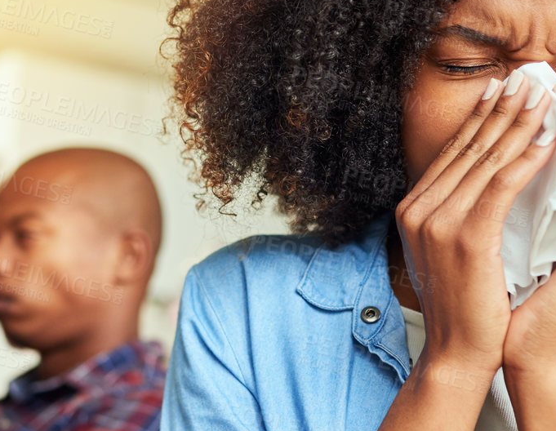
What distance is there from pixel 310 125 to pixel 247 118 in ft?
0.33

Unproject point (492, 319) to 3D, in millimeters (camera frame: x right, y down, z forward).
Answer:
(164, 79, 871)

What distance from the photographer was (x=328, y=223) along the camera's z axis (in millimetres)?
1153

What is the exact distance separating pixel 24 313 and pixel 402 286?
100 centimetres

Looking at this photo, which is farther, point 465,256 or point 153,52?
point 153,52

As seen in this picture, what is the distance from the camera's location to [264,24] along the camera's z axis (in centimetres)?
115

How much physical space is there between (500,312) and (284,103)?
0.34 metres

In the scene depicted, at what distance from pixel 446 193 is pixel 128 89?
15.4 feet

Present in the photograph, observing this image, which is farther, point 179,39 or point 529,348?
point 179,39

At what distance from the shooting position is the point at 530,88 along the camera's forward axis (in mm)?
908

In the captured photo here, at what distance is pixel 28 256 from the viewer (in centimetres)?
194

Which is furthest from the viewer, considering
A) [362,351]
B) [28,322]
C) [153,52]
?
[153,52]

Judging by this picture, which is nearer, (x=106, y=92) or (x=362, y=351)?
(x=362, y=351)

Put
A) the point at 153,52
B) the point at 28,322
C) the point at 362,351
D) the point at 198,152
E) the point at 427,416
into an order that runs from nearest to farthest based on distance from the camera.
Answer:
the point at 427,416
the point at 362,351
the point at 198,152
the point at 28,322
the point at 153,52

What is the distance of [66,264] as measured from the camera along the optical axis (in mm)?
1932

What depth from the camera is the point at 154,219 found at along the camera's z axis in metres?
2.08

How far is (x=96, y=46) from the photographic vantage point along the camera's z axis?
210 inches

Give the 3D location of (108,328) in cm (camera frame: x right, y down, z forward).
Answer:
(-29, 19, 193)

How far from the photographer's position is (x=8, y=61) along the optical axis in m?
5.20

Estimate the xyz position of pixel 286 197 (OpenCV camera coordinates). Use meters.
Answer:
(0.01, -0.02, 1.18)

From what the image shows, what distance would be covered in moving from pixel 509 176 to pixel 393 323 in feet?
0.66

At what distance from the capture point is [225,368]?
3.29 ft

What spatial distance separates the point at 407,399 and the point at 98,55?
4.68 meters
